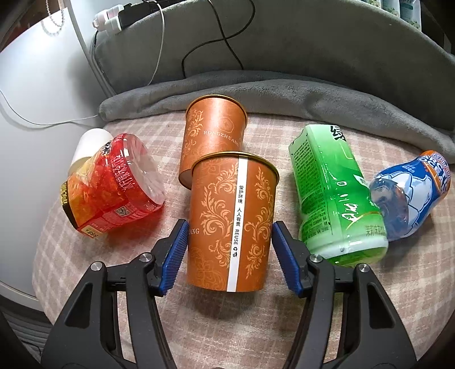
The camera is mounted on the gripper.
Grasp planning: width of the brown paper cup at [234, 185] (centimetres)? Digits only.

5.3

So how far away from us is the brown paper cup at [234, 185] in this picture (centimetres)? Digits only.

10.4

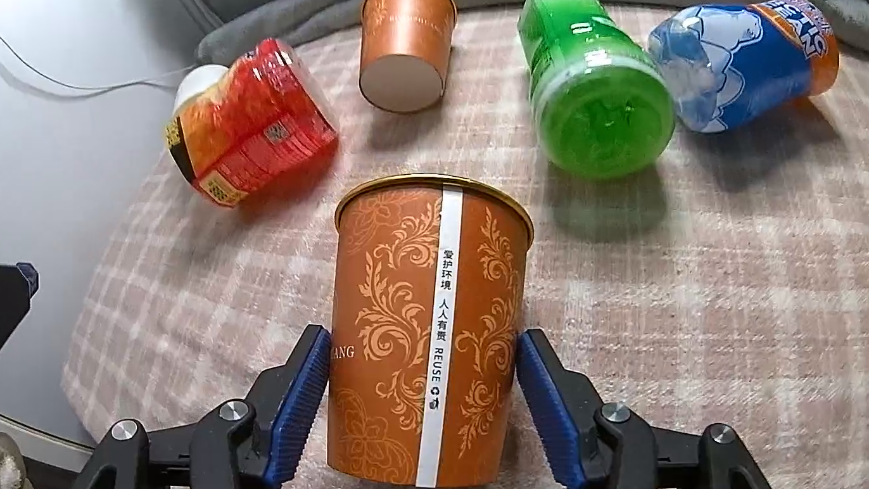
So how far away from us is the brown paper cup at [429, 251] in this picture (centimetres)? Digits only.

10.4

